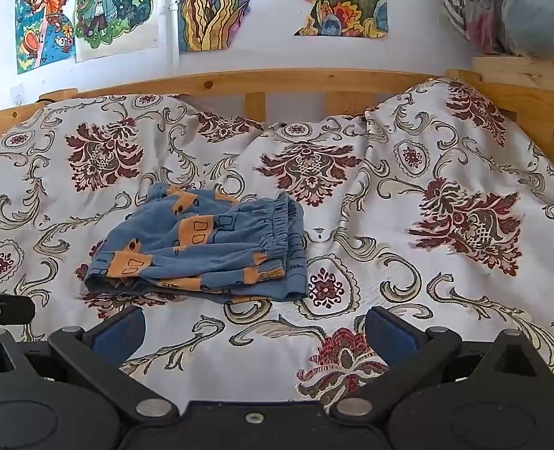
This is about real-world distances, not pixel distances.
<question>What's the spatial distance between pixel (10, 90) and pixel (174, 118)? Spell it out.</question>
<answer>sixty-eight centimetres</answer>
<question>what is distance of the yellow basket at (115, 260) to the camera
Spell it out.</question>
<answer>yellow basket not visible</answer>
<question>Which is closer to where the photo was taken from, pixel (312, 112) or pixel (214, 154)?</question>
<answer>pixel (214, 154)</answer>
